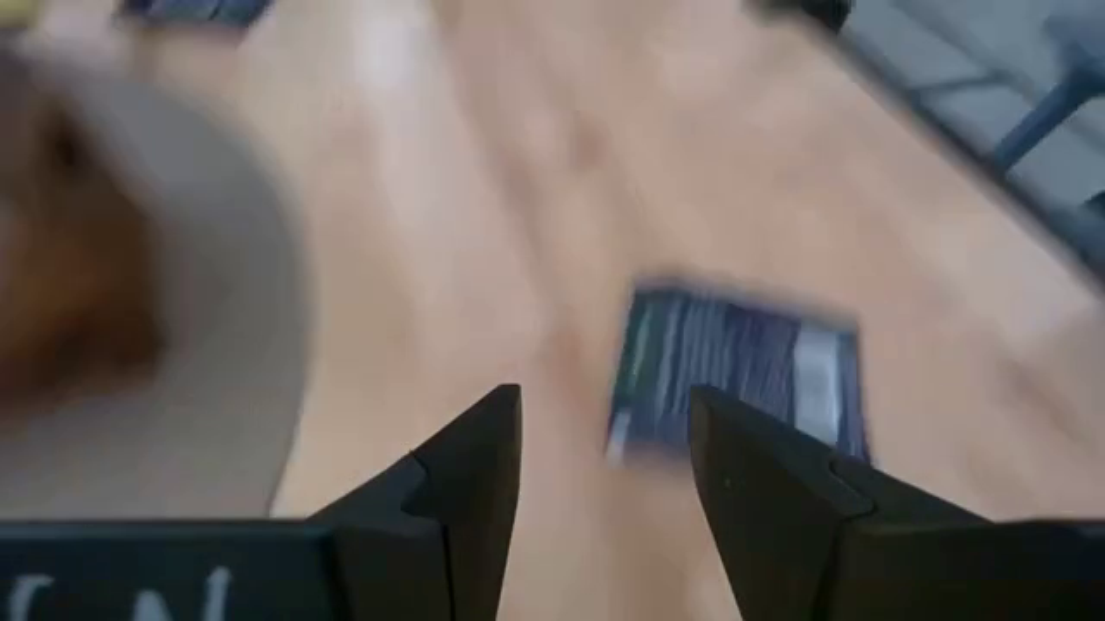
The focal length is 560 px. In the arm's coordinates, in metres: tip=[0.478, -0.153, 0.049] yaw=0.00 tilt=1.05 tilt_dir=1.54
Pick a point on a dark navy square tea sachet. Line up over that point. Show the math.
Dark navy square tea sachet: pixel (762, 351)
Where the gripper would land: (587, 504)
Offset right in the picture ~ 0.054 m
Offset up in the picture ~ 0.045 m
Picture right, in the arm's axes = (cos(yaw), sin(yaw)) = (cos(0.00), sin(0.00)) = (1.000, 0.000)
Picture up, in the arm's axes = (-sin(yaw), cos(yaw)) = (0.000, 1.000)
Move = offset right * picture right + offset up * picture up = 0.054 * (1.000, 0.000) + 0.045 * (0.000, 1.000) = (0.054, 0.045) m
Goal = tip + move = (0.478, -0.153) + (0.054, 0.045) = (0.532, -0.108) m
Length of the move = sqrt(0.054**2 + 0.045**2) = 0.070 m
Already lined up (within 0.02 m)? 0.070 >= 0.02, so no
